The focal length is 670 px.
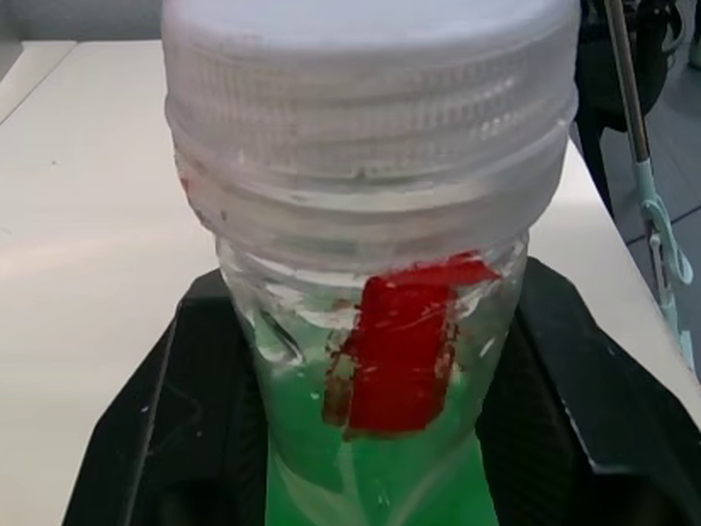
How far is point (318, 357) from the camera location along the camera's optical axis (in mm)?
64

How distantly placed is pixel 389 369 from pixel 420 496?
0.073 ft

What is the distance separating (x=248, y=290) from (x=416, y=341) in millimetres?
16

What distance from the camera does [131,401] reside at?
63 millimetres

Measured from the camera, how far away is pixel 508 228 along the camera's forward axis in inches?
2.32

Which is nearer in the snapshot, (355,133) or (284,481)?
(355,133)

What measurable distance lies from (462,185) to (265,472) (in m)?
0.038

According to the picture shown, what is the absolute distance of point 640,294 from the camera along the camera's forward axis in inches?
12.59

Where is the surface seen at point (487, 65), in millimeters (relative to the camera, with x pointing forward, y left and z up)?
(52, -11, 15)

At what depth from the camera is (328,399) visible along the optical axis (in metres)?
0.066

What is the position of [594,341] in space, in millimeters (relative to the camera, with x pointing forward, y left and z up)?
(68, -24, -8)

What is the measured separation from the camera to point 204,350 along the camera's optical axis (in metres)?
0.066

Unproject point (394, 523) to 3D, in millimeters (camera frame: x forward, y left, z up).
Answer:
(80, -5, -30)

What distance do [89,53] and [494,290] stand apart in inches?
23.21

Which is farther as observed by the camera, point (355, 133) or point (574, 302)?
point (574, 302)

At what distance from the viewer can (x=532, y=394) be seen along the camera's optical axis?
6.6cm

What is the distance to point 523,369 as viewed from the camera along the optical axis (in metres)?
0.068

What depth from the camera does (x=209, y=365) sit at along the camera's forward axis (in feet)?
0.211

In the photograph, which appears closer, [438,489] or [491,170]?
[491,170]

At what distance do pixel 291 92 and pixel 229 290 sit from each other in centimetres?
2.4
